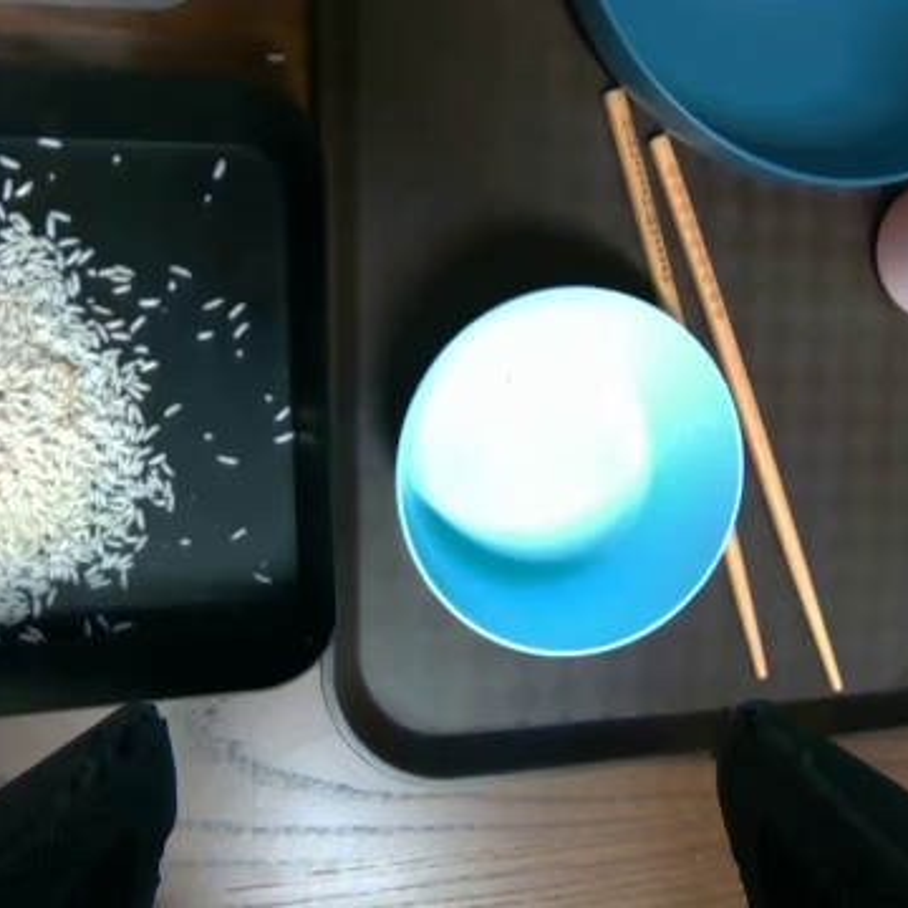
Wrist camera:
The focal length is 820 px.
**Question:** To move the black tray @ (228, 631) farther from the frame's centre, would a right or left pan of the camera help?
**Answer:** Right.

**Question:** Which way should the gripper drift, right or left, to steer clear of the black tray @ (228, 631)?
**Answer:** Right.

